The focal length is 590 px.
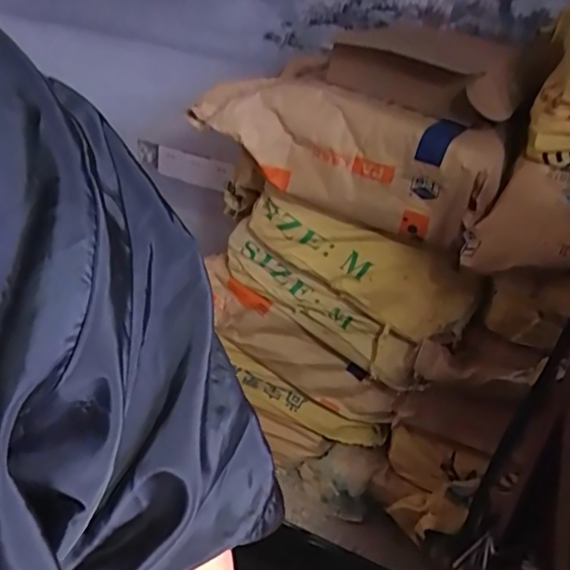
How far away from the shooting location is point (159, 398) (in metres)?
0.268

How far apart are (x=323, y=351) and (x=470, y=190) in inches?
19.15

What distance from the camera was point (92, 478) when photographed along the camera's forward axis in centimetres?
20.7

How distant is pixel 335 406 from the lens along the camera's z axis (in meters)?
1.289

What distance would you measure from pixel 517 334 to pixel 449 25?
774mm

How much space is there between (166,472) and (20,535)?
0.066 metres

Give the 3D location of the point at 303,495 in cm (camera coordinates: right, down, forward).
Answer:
(4.1, 48.0, 134.0)

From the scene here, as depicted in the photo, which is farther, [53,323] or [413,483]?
[413,483]

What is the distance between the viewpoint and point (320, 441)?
1346 mm

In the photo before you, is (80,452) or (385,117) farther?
(385,117)

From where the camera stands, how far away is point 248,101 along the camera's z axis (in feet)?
3.297

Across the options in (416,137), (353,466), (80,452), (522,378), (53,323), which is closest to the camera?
(53,323)

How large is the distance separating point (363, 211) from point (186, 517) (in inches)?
31.95

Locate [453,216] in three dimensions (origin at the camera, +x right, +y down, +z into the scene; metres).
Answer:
(0.268, -0.108, 0.933)

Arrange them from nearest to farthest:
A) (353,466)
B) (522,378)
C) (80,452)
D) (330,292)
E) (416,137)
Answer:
(80,452) → (416,137) → (522,378) → (330,292) → (353,466)

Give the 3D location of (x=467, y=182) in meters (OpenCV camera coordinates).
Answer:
(0.279, -0.157, 0.898)

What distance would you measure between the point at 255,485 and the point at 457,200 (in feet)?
2.386

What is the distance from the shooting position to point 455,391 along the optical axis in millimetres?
1056

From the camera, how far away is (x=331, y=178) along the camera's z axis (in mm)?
987

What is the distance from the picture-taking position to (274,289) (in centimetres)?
121.6

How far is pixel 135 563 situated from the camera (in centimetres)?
24.5

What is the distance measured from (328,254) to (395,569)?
67.3cm
